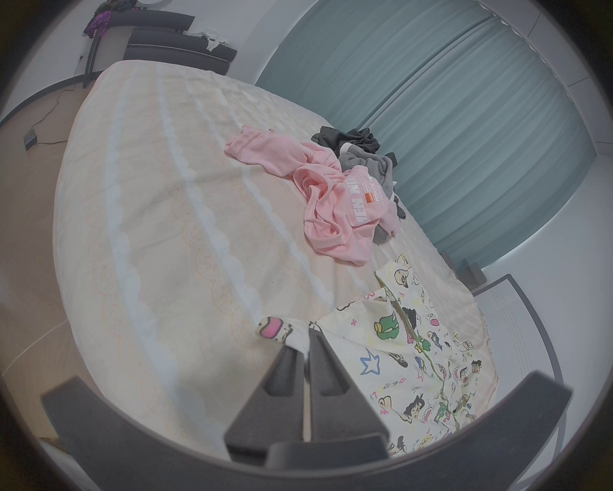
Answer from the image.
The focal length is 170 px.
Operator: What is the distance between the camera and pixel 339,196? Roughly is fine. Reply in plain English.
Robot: 27 centimetres.
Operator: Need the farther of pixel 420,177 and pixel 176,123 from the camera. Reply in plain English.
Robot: Pixel 420,177 is further away.
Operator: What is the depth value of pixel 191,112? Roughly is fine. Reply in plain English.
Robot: Close to 21 centimetres.
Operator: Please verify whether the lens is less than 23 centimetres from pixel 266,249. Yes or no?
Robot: Yes
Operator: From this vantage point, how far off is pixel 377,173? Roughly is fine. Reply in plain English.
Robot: The camera is 32 centimetres from pixel 377,173.
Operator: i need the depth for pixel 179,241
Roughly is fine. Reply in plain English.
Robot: Somewhere near 11 centimetres.
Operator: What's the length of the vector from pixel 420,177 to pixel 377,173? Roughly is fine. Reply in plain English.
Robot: They're about 126 centimetres apart.
